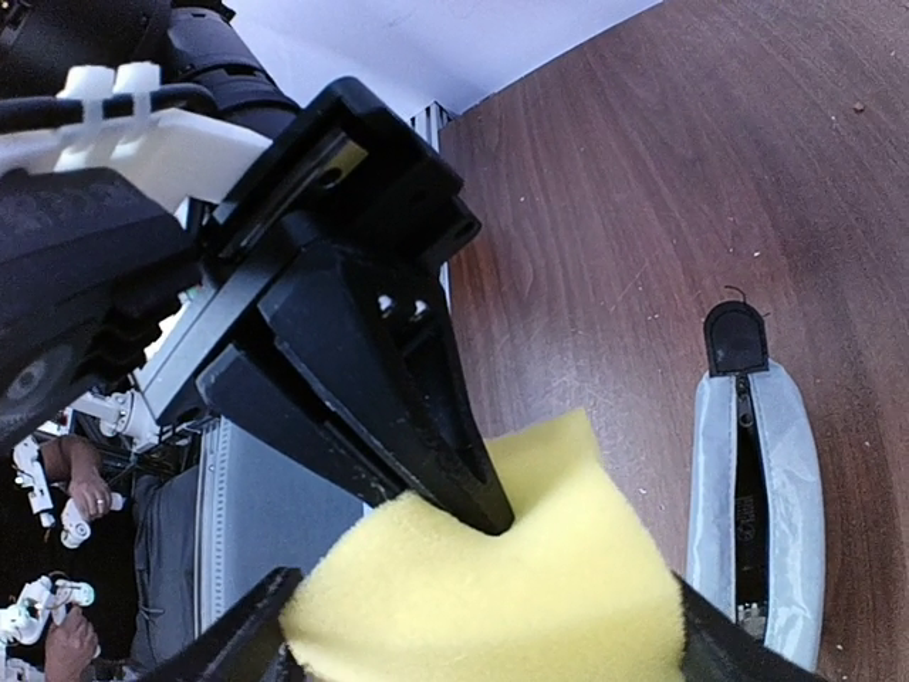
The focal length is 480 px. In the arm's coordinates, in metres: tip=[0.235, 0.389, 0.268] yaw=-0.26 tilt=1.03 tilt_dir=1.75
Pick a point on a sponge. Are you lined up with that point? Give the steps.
Sponge: pixel (497, 598)
Spot straight below the gripper: (469, 596)
Error right in the image ≈ 0.014 m
Error up in the image ≈ 0.001 m
Image right, in the arm's axes = (cos(yaw), sin(yaw)) = (cos(-0.26), sin(-0.26)) = (0.966, -0.257)
Image up, in the arm's axes = (-sin(yaw), cos(yaw)) = (0.257, 0.966)
Move = error right * image right + error up * image up = 0.014 * (0.966, -0.257) + 0.001 * (0.257, 0.966) = (0.014, -0.003) m
New position = tip + move = (0.235, 0.389) + (0.014, -0.003) = (0.249, 0.386) m
Distance to move = sqrt(0.014^2 + (-0.003)^2) = 0.014 m
Lined up (within 0.02 m)? 0.014 < 0.02, so yes
